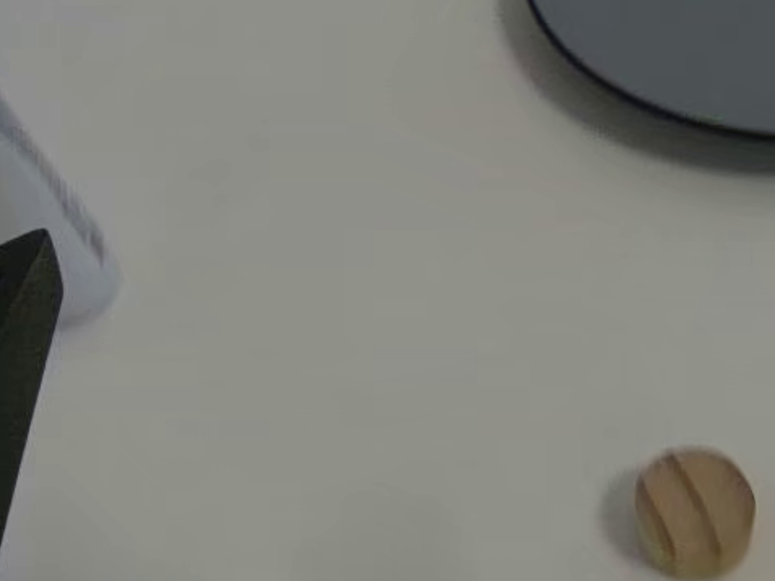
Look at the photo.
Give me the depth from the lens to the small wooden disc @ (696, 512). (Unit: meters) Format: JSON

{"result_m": 0.282}

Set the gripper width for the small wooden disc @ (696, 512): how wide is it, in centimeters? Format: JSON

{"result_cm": 3.3}

